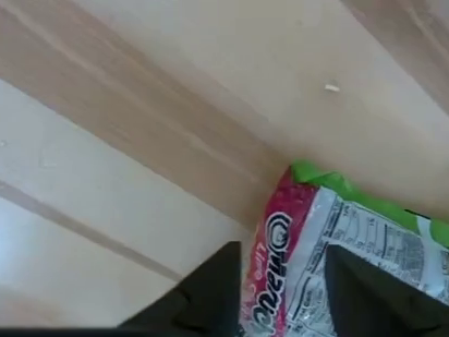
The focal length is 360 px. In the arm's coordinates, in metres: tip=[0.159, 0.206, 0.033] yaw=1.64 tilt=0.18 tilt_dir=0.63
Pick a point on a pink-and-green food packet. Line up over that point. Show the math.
Pink-and-green food packet: at (310, 269)
Spot straight below the gripper: (277, 224)
Gap right in the image ≈ 0.012 m
Gap up in the image ≈ -0.016 m
Image right, in the arm's axes = (cos(yaw), sin(yaw)) = (cos(1.64), sin(1.64)) = (-0.069, 0.998)
Image up, in the arm's axes = (-sin(yaw), cos(yaw)) = (-0.998, -0.069)
Move = gap right * image right + gap up * image up = 0.012 * (-0.069, 0.998) + (-0.016) * (-0.998, -0.069) = (0.015, 0.013) m
Target = tip + move = (0.159, 0.206) + (0.015, 0.013) = (0.174, 0.219) m
Length of the move = sqrt(0.015^2 + 0.013^2) = 0.01985 m
Lined up to begin with (within 0.02 m)? 0.01985 < 0.02, so yes
